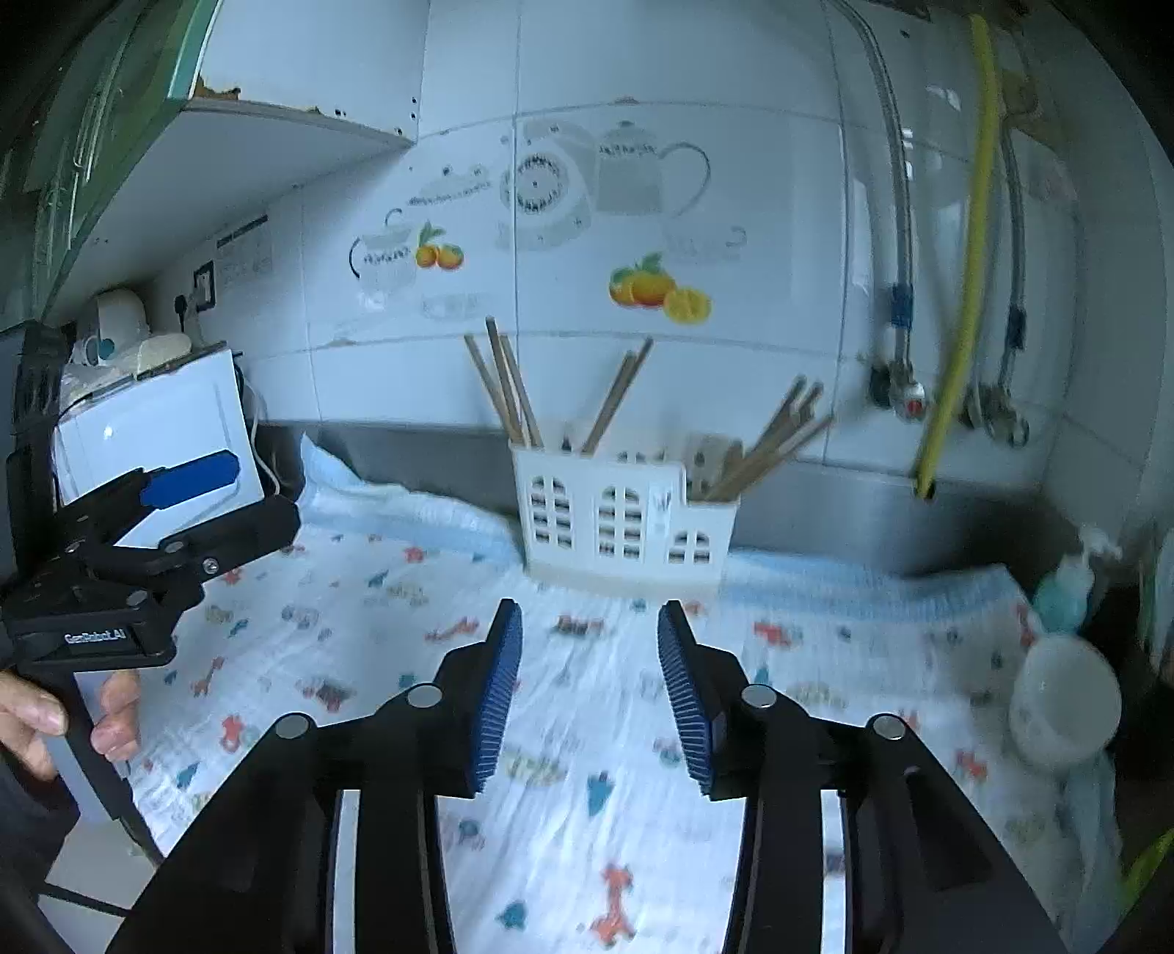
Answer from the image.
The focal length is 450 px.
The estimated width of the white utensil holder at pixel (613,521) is 18.6 cm.
